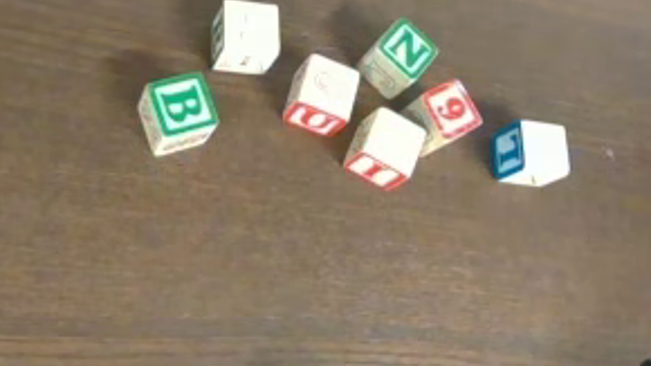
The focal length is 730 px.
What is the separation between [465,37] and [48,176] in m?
0.277

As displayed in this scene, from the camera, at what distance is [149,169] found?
1.228 ft

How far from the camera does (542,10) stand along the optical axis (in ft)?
1.679

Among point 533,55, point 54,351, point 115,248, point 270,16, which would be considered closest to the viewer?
point 54,351

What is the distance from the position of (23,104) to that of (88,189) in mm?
55

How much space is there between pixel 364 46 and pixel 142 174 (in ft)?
0.529

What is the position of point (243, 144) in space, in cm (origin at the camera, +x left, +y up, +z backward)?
(4.6, 2.1, -39.8)

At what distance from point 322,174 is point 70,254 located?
14.3 cm

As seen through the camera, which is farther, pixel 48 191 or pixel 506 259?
pixel 506 259

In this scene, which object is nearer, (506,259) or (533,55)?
(506,259)

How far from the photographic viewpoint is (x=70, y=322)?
34.0cm

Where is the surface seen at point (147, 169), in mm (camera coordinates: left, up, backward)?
(93, 7, -374)

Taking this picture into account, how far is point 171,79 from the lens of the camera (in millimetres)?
359

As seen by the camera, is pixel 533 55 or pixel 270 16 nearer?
pixel 270 16

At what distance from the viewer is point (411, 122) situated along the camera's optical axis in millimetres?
427

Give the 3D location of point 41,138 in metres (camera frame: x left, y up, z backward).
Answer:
(0.144, 0.023, -0.358)

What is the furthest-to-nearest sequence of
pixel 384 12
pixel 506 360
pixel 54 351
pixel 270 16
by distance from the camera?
pixel 384 12, pixel 506 360, pixel 270 16, pixel 54 351

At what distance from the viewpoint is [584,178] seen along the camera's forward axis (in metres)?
0.483

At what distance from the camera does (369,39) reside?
0.450 metres

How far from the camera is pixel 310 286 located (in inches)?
15.39

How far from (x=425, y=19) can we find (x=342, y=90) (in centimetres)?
10.9

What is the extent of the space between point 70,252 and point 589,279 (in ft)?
1.010

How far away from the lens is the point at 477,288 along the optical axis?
429 millimetres
